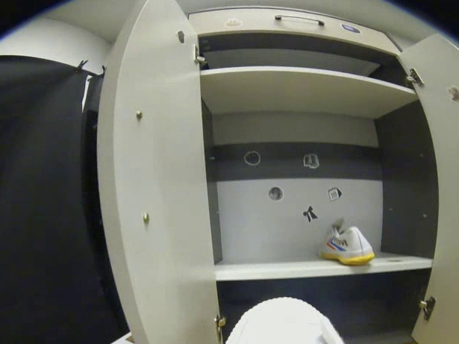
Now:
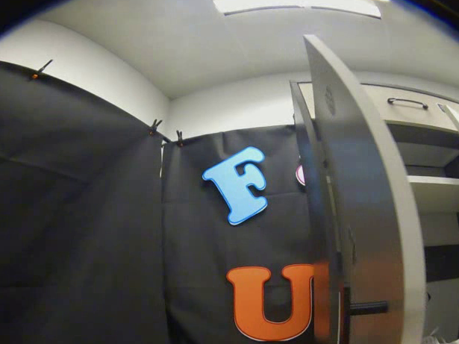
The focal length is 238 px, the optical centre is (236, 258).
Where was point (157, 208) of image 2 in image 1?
[75, 134]
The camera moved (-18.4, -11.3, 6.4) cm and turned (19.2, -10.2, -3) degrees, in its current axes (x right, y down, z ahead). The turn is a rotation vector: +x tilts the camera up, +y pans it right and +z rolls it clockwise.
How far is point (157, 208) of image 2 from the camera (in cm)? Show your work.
In image 1: (75, 134)
Lens distortion: too large to triangulate
Estimated depth ≈ 89.9 cm
